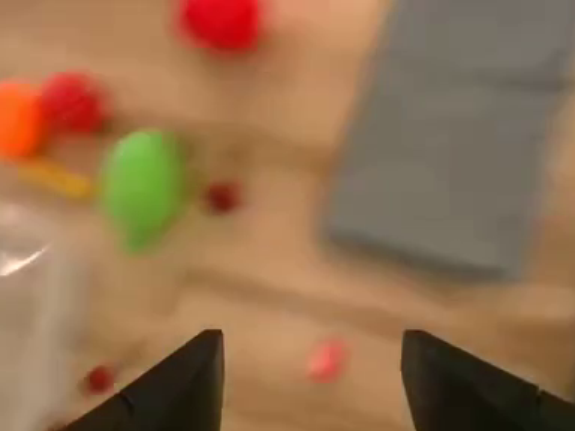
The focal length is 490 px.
1. I need the approach-axis distance from the fingertips to the red round fruit located at (x=69, y=99). Reply in plain English.
Approx. 24.0 cm.
2. Should the end effector go left or right so it's aligned with the red round fruit located at (x=69, y=99)? Reply in plain English.
For the red round fruit located at (x=69, y=99), it's left.
3. Give the vertical distance between the gripper's pointing direction and the red round fruit located at (x=69, y=99) in the hand-mounted camera view. Reply in plain English.
The red round fruit located at (x=69, y=99) is 4.7 cm up.
